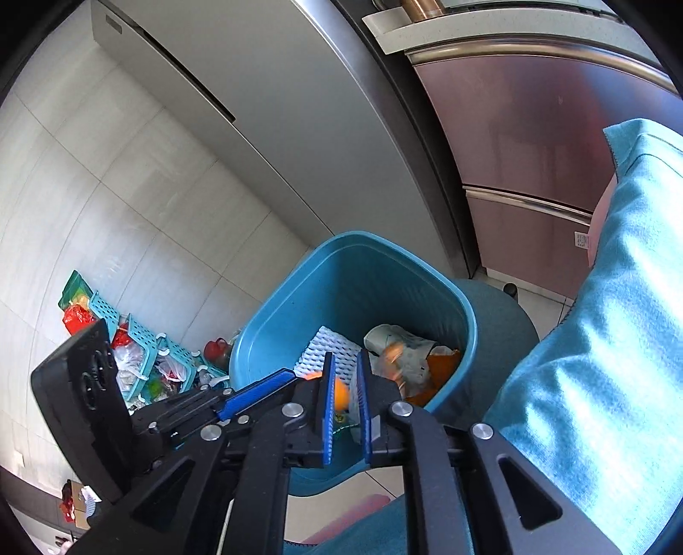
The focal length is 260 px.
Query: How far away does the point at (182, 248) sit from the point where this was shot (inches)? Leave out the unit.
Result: 41.2
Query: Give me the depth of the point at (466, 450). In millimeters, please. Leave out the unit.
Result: 63
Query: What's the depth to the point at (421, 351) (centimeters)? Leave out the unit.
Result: 28.2
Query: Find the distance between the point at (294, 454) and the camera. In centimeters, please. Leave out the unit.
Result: 6.4
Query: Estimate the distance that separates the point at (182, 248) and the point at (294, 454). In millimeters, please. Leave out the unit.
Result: 1259
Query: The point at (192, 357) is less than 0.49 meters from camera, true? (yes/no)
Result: no
